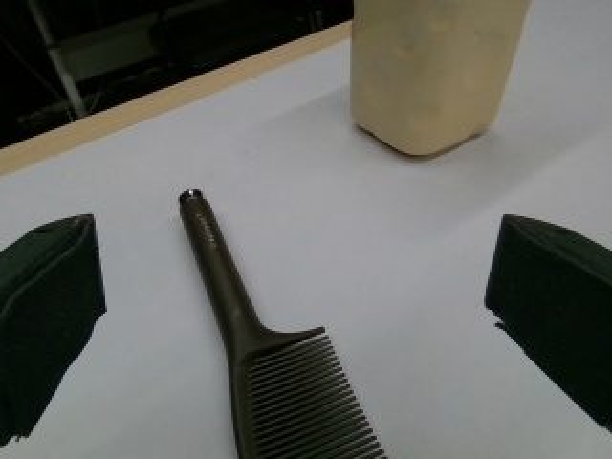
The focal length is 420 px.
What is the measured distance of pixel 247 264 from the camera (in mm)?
226

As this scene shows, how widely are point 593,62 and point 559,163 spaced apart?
0.17 metres

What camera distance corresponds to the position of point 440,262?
222 mm

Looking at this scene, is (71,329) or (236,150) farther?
(236,150)

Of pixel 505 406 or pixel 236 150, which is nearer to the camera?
pixel 505 406

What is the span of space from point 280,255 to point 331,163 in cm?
9.2

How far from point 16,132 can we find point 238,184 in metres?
1.65

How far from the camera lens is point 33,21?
1307 millimetres

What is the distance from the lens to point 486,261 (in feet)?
0.73

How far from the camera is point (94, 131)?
39.2cm

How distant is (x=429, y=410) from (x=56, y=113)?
185.9 cm

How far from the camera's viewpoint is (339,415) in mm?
164

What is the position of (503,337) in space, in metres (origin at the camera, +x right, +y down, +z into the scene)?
(0.086, 0.047, 0.189)

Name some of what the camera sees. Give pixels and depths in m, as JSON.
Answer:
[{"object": "comb", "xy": [245, 316], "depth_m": 0.188}]

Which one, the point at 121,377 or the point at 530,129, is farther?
the point at 530,129

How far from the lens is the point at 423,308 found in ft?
0.66

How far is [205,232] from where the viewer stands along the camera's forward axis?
22.1 centimetres

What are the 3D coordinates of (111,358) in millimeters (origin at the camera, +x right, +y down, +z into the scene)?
(-91, 60, 186)
